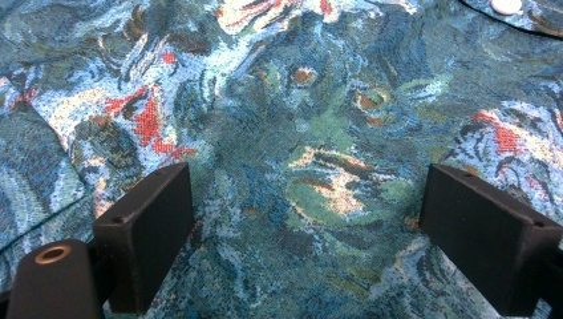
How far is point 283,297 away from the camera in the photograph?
0.10 meters

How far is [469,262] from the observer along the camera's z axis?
0.08 metres

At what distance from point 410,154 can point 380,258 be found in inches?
1.90

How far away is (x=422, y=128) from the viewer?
0.14 metres

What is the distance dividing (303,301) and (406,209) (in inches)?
2.03

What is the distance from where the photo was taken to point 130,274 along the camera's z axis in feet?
0.22

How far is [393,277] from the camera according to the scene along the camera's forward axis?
9.8 cm

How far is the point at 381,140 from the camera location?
0.433ft

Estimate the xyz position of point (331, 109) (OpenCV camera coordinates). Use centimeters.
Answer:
(2.4, -2.5, 14.2)

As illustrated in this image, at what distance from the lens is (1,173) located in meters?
0.12

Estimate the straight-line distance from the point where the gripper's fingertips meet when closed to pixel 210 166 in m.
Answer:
0.04

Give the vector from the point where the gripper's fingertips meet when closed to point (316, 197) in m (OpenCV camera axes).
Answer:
(0.005, 0.008, 0.003)

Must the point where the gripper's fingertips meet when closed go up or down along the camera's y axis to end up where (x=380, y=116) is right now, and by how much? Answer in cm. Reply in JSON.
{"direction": "up", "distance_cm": 2.9}

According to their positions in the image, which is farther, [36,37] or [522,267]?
[36,37]

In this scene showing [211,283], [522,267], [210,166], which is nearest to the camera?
[522,267]

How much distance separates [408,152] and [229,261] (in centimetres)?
8.7

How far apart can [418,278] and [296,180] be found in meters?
0.06

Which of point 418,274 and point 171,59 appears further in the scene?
point 171,59

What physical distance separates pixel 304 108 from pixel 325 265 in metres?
0.07

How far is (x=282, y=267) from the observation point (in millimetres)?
102

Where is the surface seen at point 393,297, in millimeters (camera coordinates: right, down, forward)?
(37, 46, 95)

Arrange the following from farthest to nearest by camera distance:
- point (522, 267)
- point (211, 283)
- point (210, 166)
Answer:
1. point (210, 166)
2. point (211, 283)
3. point (522, 267)

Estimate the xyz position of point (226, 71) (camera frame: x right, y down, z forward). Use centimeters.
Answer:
(-2.8, -4.4, 14.4)

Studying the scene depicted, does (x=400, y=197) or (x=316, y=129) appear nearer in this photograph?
(x=400, y=197)

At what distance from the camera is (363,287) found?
9.7 centimetres

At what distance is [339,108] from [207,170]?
70 millimetres

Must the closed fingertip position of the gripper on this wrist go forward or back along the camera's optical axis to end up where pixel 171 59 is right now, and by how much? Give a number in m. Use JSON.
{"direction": "forward", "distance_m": 0.033}
